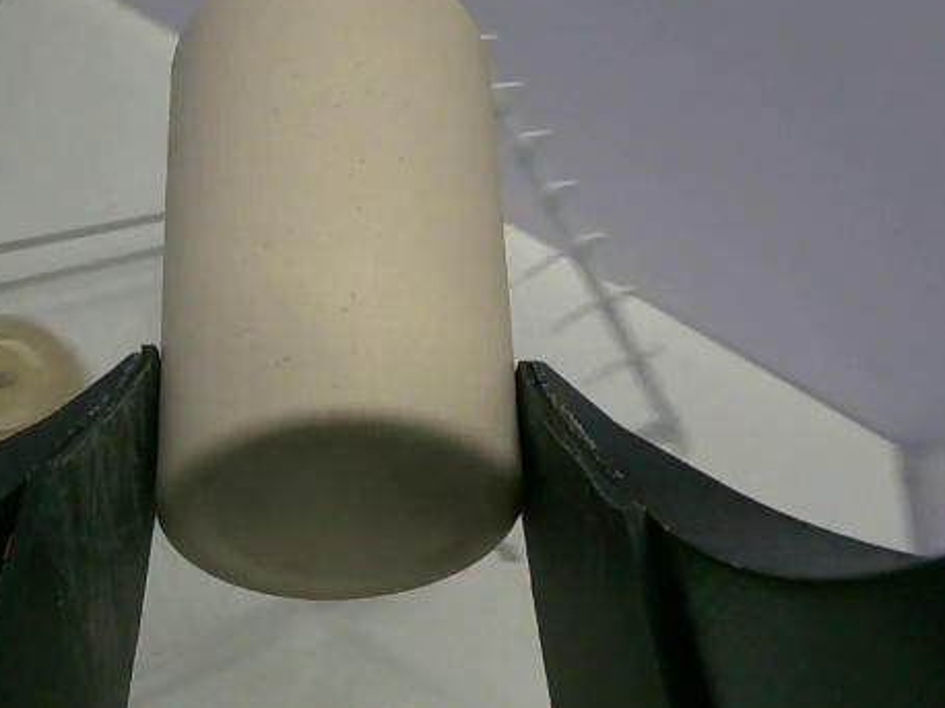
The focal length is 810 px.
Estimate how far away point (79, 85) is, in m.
0.690
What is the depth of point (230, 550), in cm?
13.0
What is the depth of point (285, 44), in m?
0.140
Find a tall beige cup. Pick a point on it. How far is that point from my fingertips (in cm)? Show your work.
Where the fingertips would meet: at (346, 373), depth ≈ 14.9 cm
Tall beige cup: at (337, 463), depth ≈ 11.8 cm
Forward = object depth - fingertip depth = 11.8 - 14.9 = -3.1 cm
Right of the fingertips ≈ 0.0 cm
Down from the fingertips ≈ 0.9 cm
Total distance = √(forward² + right² + down²) = √((-3.1)² + 0.0² + 0.9²) = 3.2 cm
